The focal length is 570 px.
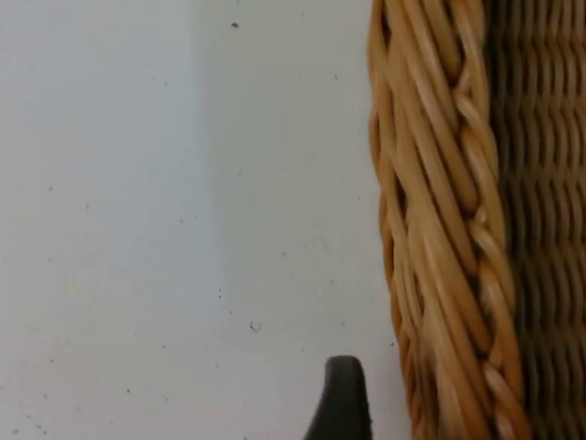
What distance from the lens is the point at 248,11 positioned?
168mm

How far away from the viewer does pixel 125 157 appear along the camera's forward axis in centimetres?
15.2

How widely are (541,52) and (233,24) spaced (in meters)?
0.090

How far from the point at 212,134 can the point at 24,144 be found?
47mm

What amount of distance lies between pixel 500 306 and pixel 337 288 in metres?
0.067

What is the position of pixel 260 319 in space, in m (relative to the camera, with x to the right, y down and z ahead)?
(-0.009, 0.028, 0.160)

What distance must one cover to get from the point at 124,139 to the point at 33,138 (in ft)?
0.071

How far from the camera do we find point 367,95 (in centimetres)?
17.8

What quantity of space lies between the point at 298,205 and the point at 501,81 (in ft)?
0.221

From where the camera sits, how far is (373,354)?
0.167m

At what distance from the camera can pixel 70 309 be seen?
144 millimetres

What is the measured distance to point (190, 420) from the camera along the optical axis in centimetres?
15.1

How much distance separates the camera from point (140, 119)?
154 mm

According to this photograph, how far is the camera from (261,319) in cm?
16.0

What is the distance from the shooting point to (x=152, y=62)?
0.515 ft

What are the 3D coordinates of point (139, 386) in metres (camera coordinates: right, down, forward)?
(-0.039, 0.043, 0.147)

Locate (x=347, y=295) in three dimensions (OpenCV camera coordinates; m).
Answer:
(0.016, 0.022, 0.168)

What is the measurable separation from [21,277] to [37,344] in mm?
17
